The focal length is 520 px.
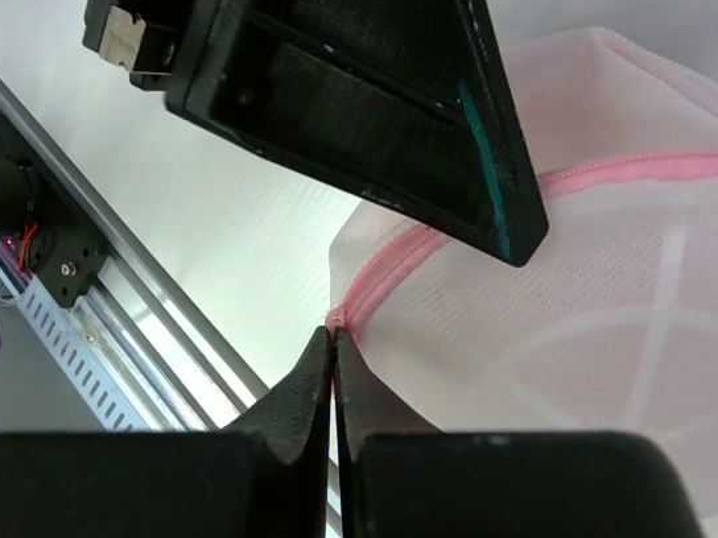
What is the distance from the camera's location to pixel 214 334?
1.106 ft

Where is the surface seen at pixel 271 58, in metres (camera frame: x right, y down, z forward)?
(-0.018, -0.043, 0.105)

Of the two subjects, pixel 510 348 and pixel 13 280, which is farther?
pixel 13 280

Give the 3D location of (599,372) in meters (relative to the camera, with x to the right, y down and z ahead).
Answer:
(0.091, 0.039, 0.199)

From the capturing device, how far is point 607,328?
0.643ft

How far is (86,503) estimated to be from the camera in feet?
0.101

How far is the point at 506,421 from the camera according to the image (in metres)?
0.196

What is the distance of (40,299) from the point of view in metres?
0.408

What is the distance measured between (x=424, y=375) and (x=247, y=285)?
16.7 cm

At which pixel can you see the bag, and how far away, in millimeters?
(605,347), 197 millimeters

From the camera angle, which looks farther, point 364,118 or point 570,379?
point 570,379

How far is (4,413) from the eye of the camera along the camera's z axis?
44.2cm

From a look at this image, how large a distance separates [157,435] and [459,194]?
0.099 meters

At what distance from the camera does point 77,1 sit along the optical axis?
370mm

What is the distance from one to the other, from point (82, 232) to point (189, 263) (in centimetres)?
9.6

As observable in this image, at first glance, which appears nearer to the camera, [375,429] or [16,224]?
[375,429]

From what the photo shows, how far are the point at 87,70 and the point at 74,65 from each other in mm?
16

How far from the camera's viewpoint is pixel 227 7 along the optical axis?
0.094 m
